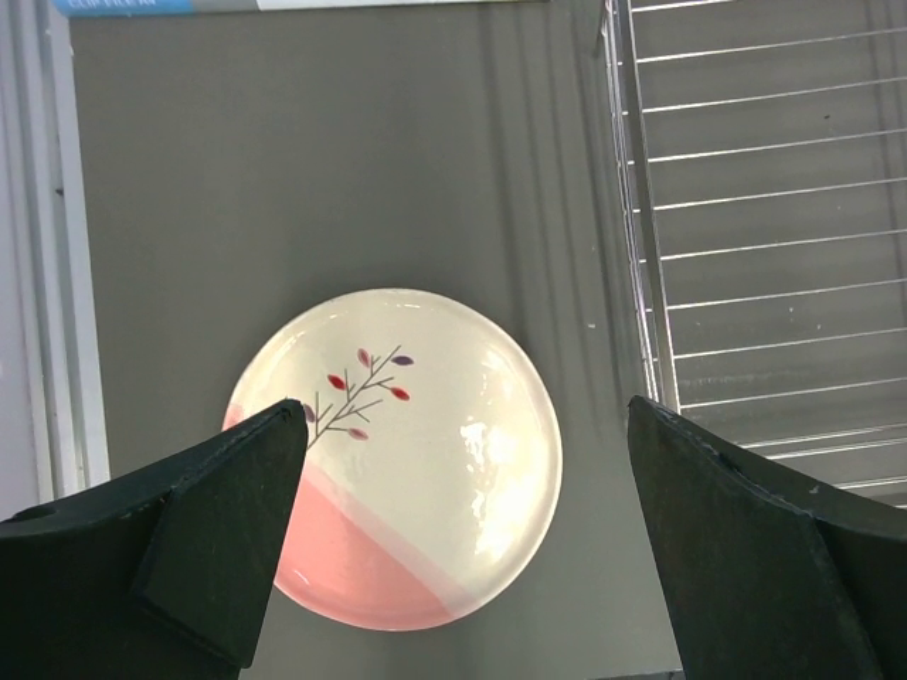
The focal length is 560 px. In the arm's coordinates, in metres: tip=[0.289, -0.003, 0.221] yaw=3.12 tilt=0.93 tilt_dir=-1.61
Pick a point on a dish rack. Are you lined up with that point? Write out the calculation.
Dish rack: at (760, 121)
Spot straight below the gripper: (463, 391)
Gap right in the image ≈ 0.192 m
Gap up in the image ≈ 0.173 m
Image right, in the arm's axes = (cos(yaw), sin(yaw)) = (cos(3.12), sin(3.12)) = (-1.000, 0.022)
Image up, in the arm's axes = (-sin(yaw), cos(yaw)) = (-0.022, -1.000)
Move = gap right · image right + gap up · image up = 0.192 · (-1.000, 0.022) + 0.173 · (-0.022, -1.000) = (-0.196, -0.169) m
Target = tip + move = (0.289, -0.003) + (-0.196, -0.169) = (0.093, -0.172) m
Length of the move = √((-0.196)² + (-0.169)²) = 0.259 m
Lined up (within 0.02 m)? 0.259 ≥ 0.02, so no
